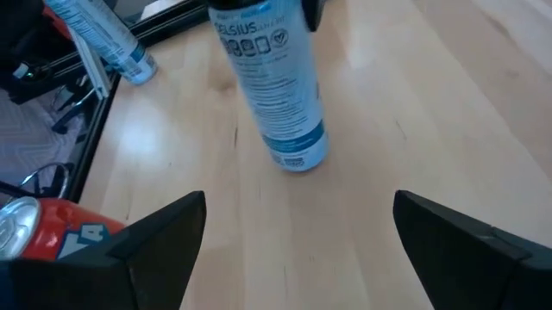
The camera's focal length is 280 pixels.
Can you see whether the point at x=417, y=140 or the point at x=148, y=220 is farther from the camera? The point at x=417, y=140.
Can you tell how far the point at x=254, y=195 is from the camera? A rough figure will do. 27 cm.
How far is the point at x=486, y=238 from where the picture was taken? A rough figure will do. 7 cm.
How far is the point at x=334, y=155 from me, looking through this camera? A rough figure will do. 26 cm.
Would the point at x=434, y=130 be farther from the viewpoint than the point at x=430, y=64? No.
